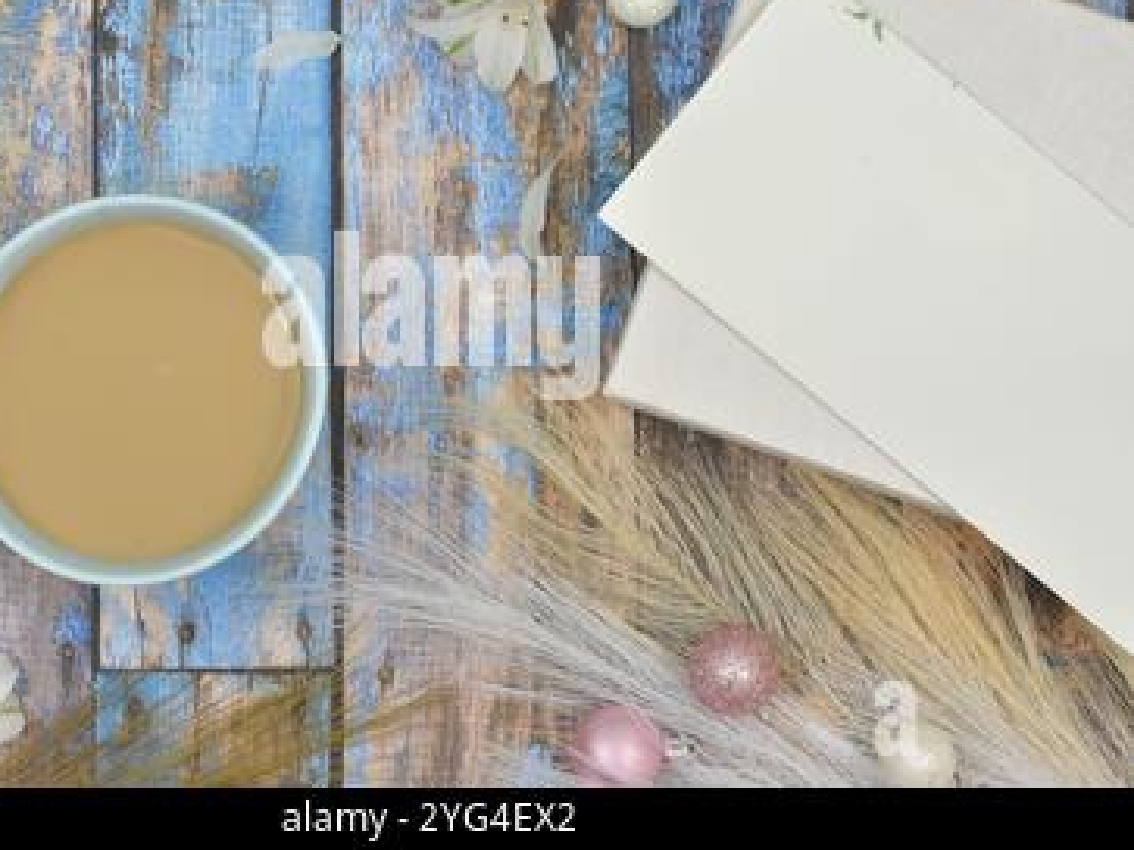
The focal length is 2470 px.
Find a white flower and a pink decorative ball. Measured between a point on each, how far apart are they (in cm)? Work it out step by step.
White flower: at (498, 26), depth ≈ 64.4 cm
Pink decorative ball: at (620, 748), depth ≈ 63.3 cm
Offset in the image plane ≈ 18.9 cm
Depth offset = 64.4 - 63.3 = 1.1 cm
Total distance = √(offset in the image plane² + depth offset²) = √(18.9² + 1.1²) = 18.9 cm
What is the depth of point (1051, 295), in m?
0.63
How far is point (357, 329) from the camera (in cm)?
64.7
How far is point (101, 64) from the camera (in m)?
0.65
